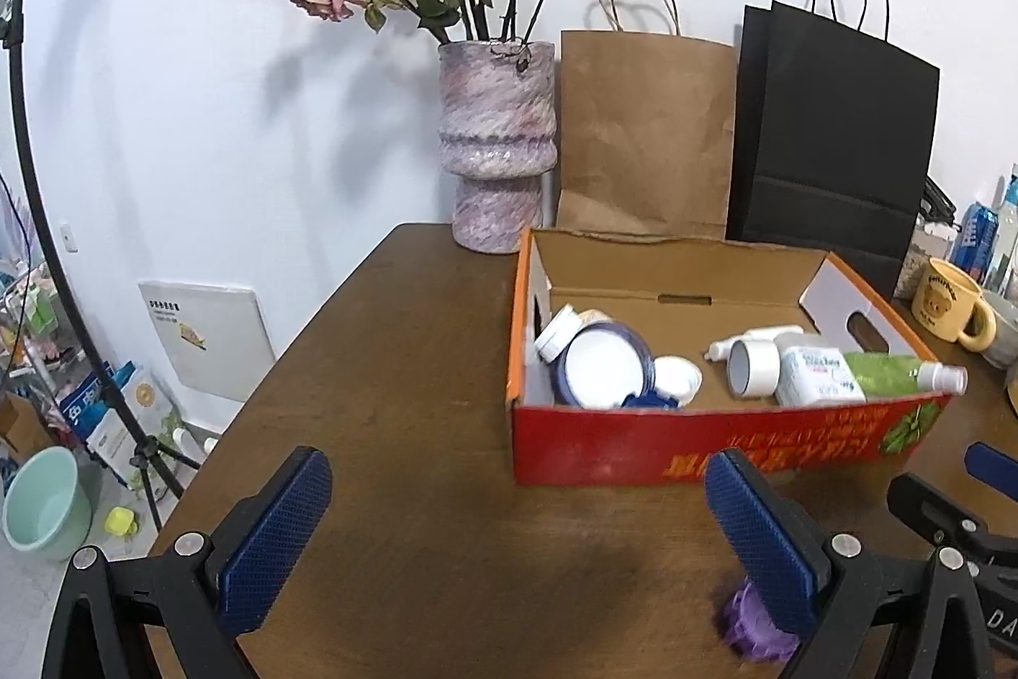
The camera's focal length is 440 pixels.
From this photo, how wide is the pink vase @ (497,124)?
Options: 7 cm | 12 cm | 4 cm
12 cm
From the camera's point of view, which is nearer: the purple cap @ (749,635) or the brown paper bag @ (646,101)?
Options: the brown paper bag | the purple cap
the purple cap
